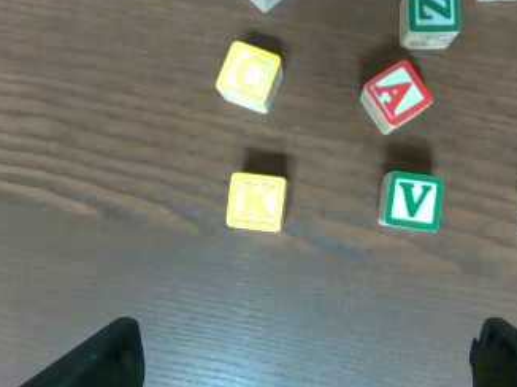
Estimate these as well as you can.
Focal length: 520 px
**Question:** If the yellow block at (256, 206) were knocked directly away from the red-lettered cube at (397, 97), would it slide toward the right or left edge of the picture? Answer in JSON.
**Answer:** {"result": "left"}

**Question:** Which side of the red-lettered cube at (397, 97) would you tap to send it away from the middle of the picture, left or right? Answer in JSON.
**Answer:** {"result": "left"}

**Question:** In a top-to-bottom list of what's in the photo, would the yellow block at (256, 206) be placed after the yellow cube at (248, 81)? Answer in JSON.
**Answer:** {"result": "yes"}

